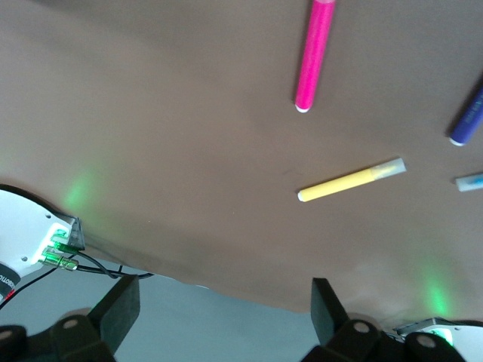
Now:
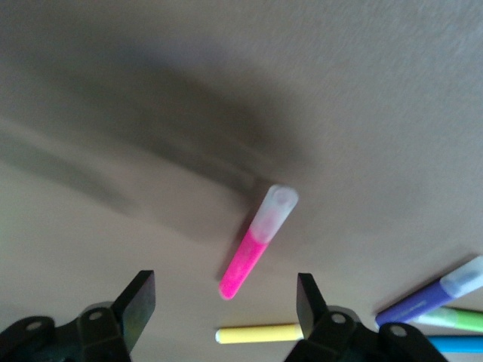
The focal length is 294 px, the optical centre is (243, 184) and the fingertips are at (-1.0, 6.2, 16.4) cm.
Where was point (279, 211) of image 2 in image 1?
out of view
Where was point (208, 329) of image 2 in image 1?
[291, 194]
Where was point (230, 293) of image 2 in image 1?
[306, 97]
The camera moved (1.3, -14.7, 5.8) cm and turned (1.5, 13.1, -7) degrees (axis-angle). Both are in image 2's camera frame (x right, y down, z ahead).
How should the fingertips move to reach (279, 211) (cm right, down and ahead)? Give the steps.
Same point in image 1: out of view, so can't triangulate
Depth by eye: about 15.3 cm
Right of the camera = (x - centre x) * depth / focal length = (279 - 243) * 15.3 / 294 = 1.9 cm
Down from the camera = (y - centre y) * depth / focal length = (211 - 184) * 15.3 / 294 = 1.4 cm
Offset = (right, down, depth) - fingertips = (1.9, 1.4, 15.3) - (-1.0, 6.2, 16.4) = (2.9, -4.8, -1.1) cm
If I closed now, would that point be between the fingertips? no
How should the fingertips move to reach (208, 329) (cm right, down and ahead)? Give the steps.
Same point in image 1: (291, 194)
Lens distortion: small
Without the rotation = (291, 194) rotated by (-1.5, -13.1, 7) degrees = (221, 203)
Shift in y = 203 - 329 = -126 px
Pixels from centre = 203 - 184 = 19 px
Depth = (focal length * move down - pixels from centre * move ahead) / shift = (294 * (-14.7) - 19 * 5.8) / (-126) = (-4321.8 - 110.2) / (-126) = -4432 / (-126) = 35.2 cm
Right of the camera: about -4.2 cm
Down from the camera: about 17.6 cm
Offset = (right, down, depth) - fingertips = (-4.2, 17.6, 35.2) - (-1.0, 6.2, 16.4) = (-3.2, 11.4, 18.8) cm
If I closed now, would that point be between the fingertips? no
